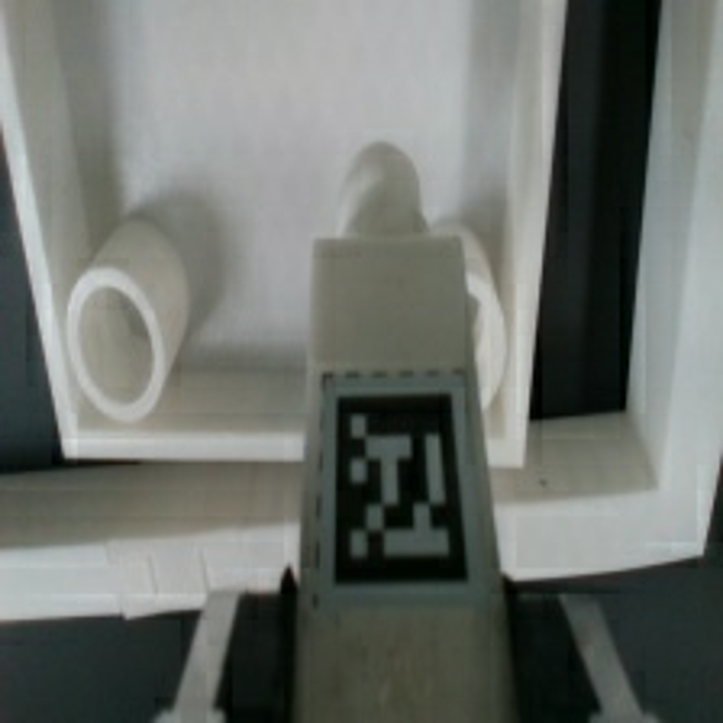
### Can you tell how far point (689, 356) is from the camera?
Maybe 6.4 inches.

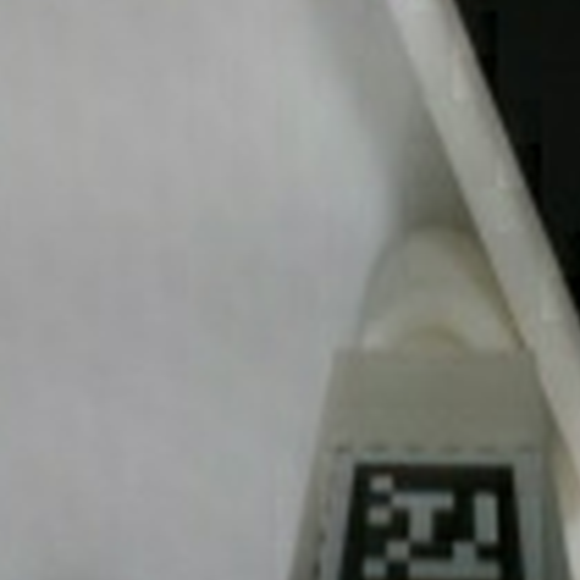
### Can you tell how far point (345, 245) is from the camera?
Maybe 6.8 inches.

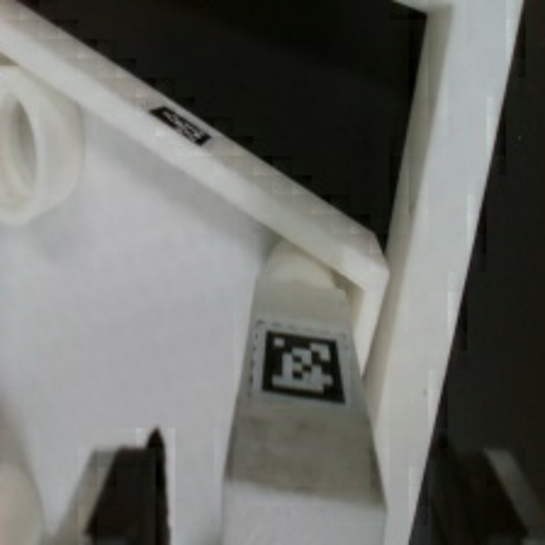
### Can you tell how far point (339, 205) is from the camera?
Maybe 6.2 inches.

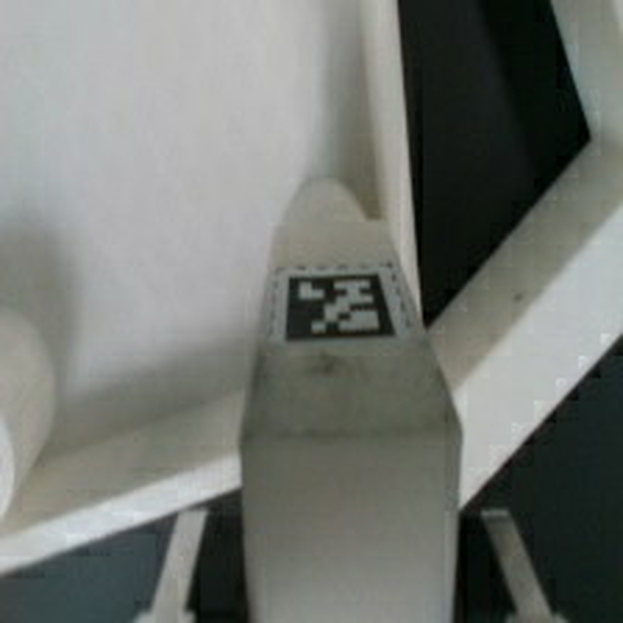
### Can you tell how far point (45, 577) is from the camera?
Maybe 6.8 inches.

